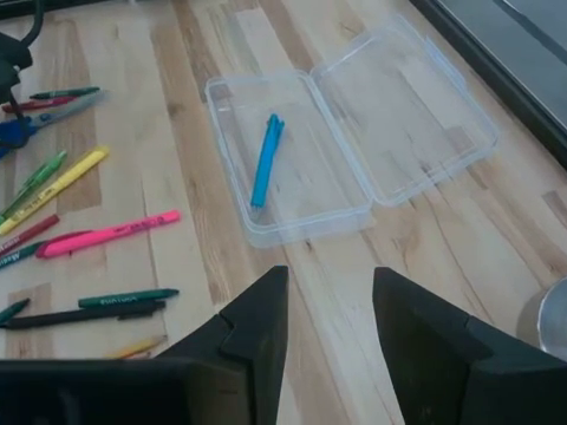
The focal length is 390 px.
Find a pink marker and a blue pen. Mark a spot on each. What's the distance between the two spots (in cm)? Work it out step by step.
Pink marker: at (75, 241), depth: about 37.0 cm
Blue pen: at (272, 141), depth: about 43.1 cm
Difference in the image plane: about 21.7 cm
Depth difference = 43.1 - 37.0 = 6.1 cm
Distance = sqrt(difference in the image plane^2 + depth difference^2) = sqrt(21.7^2 + 6.1^2) = 22.5 cm
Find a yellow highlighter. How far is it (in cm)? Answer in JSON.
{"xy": [96, 155], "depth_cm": 42.9}
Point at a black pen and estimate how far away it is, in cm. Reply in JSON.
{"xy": [141, 308], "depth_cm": 33.8}
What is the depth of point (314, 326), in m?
0.335
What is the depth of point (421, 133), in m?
0.455
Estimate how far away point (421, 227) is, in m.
0.388
